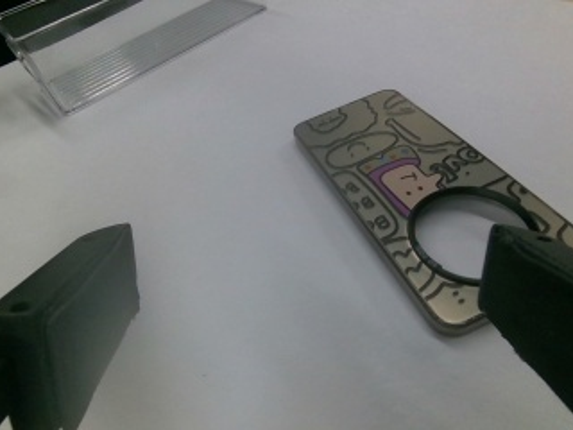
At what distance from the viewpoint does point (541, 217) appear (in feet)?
0.597

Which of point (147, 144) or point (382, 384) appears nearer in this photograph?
point (382, 384)

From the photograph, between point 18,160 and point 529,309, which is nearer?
point 529,309

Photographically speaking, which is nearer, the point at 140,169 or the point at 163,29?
the point at 140,169

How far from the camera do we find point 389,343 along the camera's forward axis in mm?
167

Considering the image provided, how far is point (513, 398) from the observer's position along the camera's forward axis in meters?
0.146

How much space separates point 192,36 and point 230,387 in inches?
13.82

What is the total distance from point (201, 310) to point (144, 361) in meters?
0.035

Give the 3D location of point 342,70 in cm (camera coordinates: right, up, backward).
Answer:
(4.6, 11.8, -32.0)

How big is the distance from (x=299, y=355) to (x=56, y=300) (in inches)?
4.97

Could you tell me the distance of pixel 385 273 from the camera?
18.9 cm

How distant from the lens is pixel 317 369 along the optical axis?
165mm

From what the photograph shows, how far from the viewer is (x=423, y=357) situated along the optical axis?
0.161m

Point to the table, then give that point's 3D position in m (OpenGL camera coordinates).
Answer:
(251,269), at (-0.019, -0.029, -0.205)

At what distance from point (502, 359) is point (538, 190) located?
3.82 inches

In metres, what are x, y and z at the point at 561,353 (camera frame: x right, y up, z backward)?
(0.052, -0.026, -0.075)

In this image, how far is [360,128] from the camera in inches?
9.77

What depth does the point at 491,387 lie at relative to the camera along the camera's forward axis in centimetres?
14.9
